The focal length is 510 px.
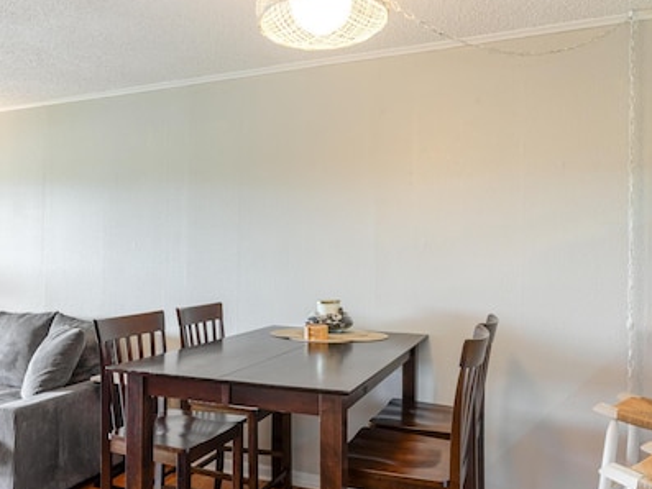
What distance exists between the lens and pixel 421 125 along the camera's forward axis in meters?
2.70

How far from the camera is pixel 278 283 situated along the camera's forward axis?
2920 millimetres

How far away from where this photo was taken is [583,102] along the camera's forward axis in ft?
8.03

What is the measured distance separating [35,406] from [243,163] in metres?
1.70

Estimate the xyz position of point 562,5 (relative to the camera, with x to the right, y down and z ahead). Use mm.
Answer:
(1021, -1026, 2319)

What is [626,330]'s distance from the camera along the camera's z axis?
2.32 m

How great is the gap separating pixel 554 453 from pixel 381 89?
2008 mm

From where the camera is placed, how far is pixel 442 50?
8.81 feet

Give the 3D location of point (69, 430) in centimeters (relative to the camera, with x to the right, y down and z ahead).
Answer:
(-135, 99, 261)

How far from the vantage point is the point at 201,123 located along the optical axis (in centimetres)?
318

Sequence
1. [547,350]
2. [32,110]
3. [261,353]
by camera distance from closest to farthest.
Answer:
[261,353]
[547,350]
[32,110]

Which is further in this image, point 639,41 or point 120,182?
point 120,182

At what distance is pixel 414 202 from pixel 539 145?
0.64 meters

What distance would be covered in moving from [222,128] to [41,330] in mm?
1735

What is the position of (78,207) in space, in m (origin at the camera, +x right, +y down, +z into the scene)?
(-1.69, -0.25, 3.48)

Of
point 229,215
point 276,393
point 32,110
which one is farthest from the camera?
point 32,110

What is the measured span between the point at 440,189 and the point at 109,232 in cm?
216

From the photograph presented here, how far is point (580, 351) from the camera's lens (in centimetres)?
237

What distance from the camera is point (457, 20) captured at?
8.05 ft

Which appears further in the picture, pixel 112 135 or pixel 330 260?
pixel 112 135

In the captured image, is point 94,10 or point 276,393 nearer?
point 276,393

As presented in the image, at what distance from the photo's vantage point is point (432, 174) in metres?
2.65

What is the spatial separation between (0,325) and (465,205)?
3038 mm
